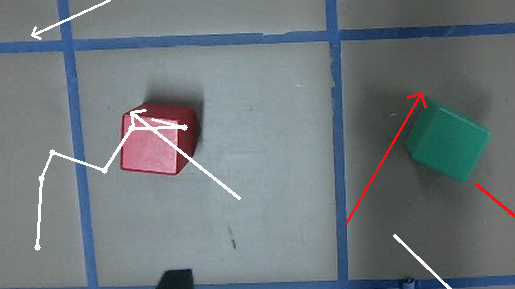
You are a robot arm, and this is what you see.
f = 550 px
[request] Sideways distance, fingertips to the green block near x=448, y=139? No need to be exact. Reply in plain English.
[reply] Around 0.09 m to the right.
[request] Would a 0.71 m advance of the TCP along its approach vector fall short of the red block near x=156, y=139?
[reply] No.
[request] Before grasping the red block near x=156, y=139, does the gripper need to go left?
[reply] Yes.
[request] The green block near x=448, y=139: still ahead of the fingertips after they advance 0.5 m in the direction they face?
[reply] No.
